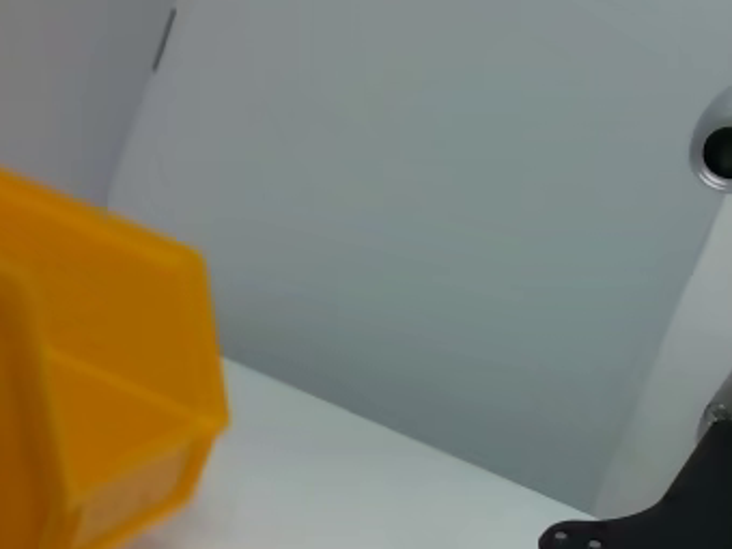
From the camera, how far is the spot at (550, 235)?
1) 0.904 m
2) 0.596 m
1
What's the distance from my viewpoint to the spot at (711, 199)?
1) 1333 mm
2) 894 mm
2
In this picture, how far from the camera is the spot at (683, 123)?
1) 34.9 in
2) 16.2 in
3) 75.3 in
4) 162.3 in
1
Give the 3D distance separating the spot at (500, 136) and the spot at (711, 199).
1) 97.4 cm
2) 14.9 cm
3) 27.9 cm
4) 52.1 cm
2
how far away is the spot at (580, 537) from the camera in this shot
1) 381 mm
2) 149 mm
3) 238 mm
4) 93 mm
1
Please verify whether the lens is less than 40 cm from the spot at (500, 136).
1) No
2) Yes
1
